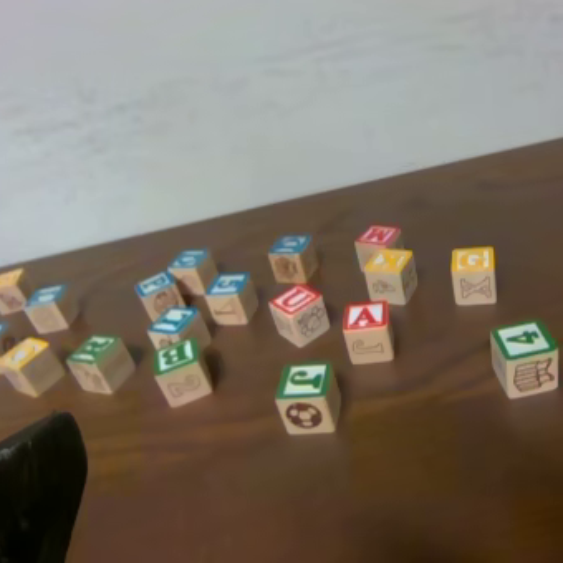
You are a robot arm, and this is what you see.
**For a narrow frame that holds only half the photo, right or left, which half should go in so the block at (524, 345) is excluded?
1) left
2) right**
1

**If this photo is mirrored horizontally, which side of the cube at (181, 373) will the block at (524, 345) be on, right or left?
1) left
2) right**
1

